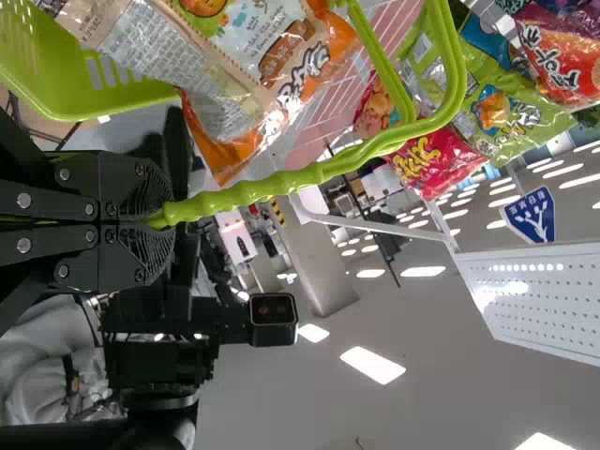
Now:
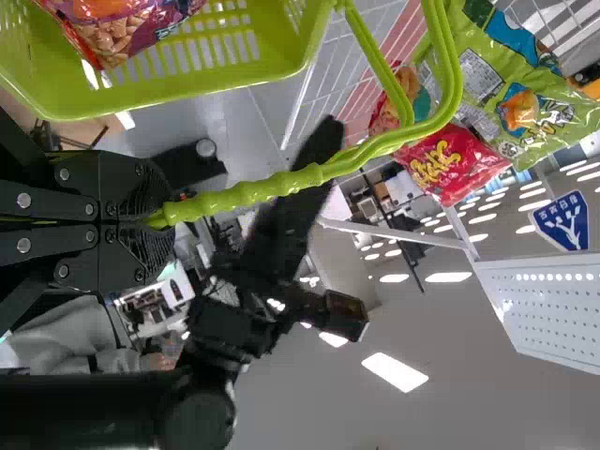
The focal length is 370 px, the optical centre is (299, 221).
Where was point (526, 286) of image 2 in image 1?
[502, 276]
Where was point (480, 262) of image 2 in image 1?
[460, 254]
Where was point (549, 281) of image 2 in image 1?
[523, 272]
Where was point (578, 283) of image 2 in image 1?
[550, 273]
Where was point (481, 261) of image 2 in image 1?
[461, 252]
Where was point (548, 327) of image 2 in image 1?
[523, 315]
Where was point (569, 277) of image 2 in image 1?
[541, 268]
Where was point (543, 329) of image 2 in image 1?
[518, 317]
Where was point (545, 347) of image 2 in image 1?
[519, 334]
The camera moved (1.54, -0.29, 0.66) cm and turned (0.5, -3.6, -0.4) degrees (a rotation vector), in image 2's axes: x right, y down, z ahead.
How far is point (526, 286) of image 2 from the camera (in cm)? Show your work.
In image 1: (502, 276)
Lens distortion: small
Corrected for the turn = (502, 276) rotated by (-0.5, 3.6, 0.4) degrees = (533, 283)
Parallax in x = 533 - 526 = 7 px, too small to triangulate
Depth ≈ 55.2 cm
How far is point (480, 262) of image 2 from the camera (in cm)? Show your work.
In image 1: (460, 254)
Lens distortion: small
Corrected for the turn = (460, 254) rotated by (-0.5, 3.6, 0.4) degrees = (488, 260)
Parallax in x = 488 - 480 = 8 px, too small to triangulate
Depth ≈ 62.2 cm
